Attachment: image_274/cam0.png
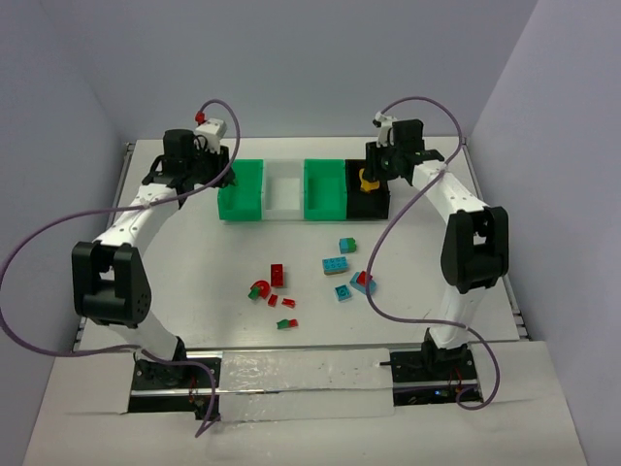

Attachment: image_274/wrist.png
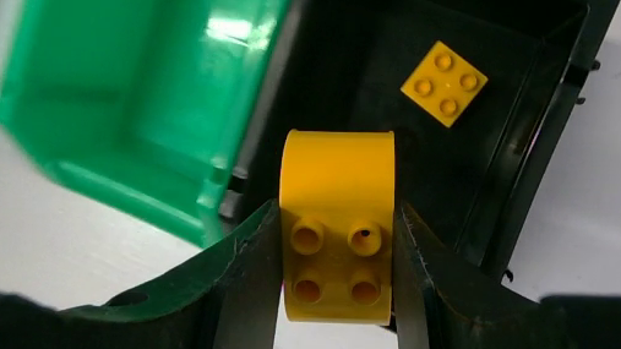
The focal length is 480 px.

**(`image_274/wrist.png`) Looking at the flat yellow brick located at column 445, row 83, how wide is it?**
Close to 3.1 cm.

